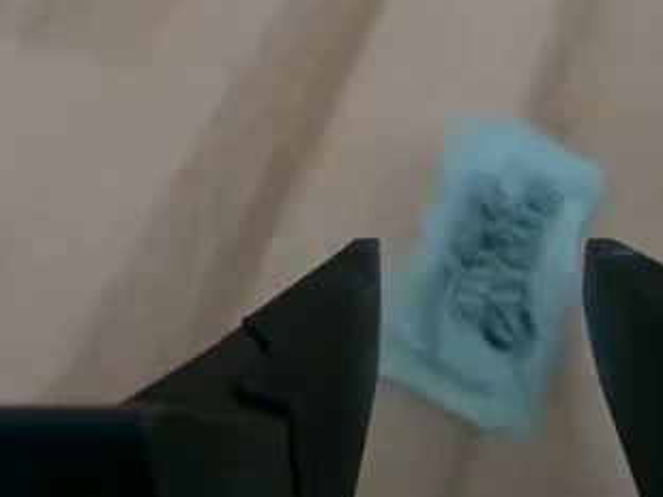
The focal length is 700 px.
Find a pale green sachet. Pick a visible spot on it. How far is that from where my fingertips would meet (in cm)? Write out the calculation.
Where the fingertips would meet: at (481, 266), depth ≈ 10.9 cm
Pale green sachet: at (490, 273), depth ≈ 12.4 cm
Forward = object depth - fingertip depth = 12.4 - 10.9 = 1.5 cm
Right of the fingertips ≈ 0.3 cm
Down from the fingertips ≈ 0.4 cm
Straight-line distance = sqrt(forward^2 + right^2 + down^2) = sqrt(1.5^2 + 0.3^2 + 0.4^2) = 1.6 cm
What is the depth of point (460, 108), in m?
0.149
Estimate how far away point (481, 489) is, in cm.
11.3
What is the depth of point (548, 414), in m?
0.119
